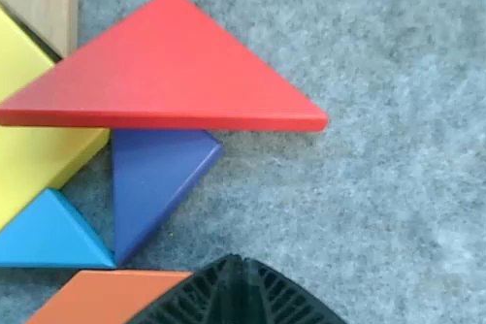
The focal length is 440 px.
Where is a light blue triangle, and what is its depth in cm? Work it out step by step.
Position in the image: (40, 239)
Endpoints: (41, 267), (42, 192)
Apparent size = √((42 − 41)² + (267 − 192)²) = 75 px
Actual size ≈ 2.3 cm
Distance = focal length × actual size ÷ apparent size = 440 × 2.3 ÷ 75 = 13.5 cm
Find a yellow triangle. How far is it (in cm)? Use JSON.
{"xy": [1, 137], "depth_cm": 13.9}
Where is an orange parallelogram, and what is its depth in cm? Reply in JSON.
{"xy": [89, 310], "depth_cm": 12.7}
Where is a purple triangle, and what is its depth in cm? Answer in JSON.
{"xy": [150, 179], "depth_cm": 13.2}
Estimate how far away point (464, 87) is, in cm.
14.0
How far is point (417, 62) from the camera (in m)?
0.142
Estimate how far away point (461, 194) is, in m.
0.136
